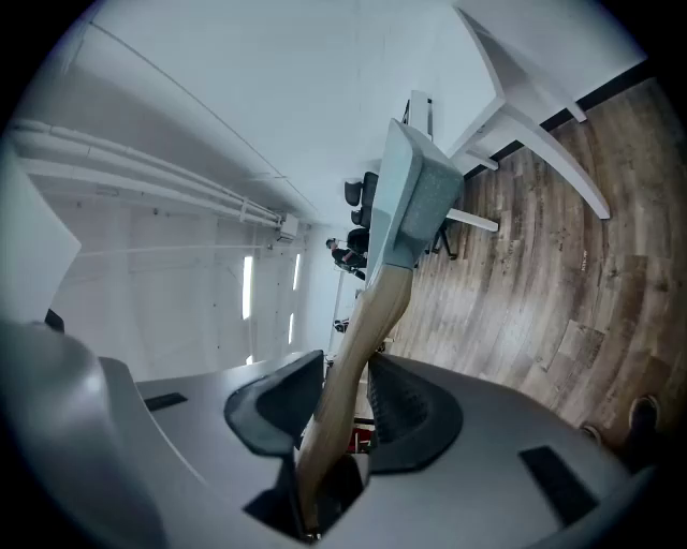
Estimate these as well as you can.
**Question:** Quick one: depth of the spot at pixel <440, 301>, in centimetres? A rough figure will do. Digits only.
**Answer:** 160

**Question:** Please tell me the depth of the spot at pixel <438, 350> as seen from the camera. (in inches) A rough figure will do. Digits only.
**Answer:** 56

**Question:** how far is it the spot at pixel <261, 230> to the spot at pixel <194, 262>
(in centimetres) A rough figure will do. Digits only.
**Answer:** 188

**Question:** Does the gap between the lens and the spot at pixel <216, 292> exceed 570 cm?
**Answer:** nope

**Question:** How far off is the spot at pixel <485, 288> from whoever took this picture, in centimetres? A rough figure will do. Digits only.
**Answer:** 97

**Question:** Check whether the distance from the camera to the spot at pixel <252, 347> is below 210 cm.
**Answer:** nope

